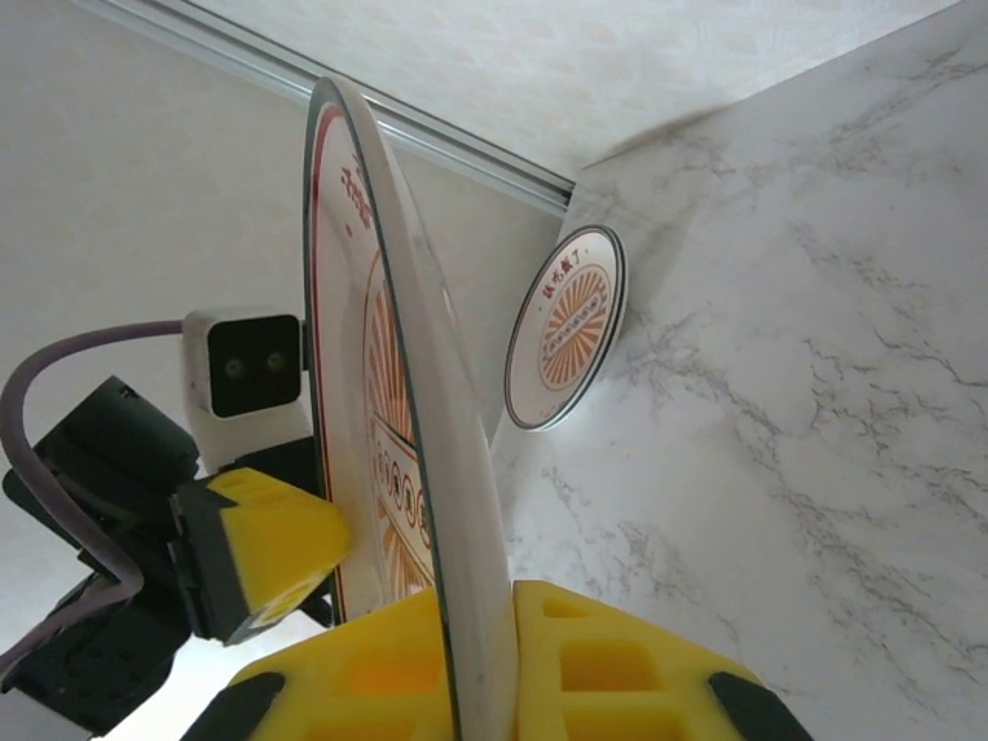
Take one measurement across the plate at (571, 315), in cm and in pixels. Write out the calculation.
Actual size ≈ 19.7 cm
Edge pixels: (516, 421), (614, 234)
Size in the image = √((614 - 516)² + (421 - 234)²) = 211 px
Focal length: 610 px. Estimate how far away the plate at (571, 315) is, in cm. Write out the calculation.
Distance from the camera = focal length × actual size / size in the image = 610 × 19.7 / 211 = 57.0 cm
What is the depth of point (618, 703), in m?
0.059
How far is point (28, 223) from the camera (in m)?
0.586
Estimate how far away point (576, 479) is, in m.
0.513
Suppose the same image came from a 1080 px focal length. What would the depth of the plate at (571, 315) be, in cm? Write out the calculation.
Distance from the camera = focal length × actual size / size in the image = 1080 × 19.7 / 211 = 100.8 cm
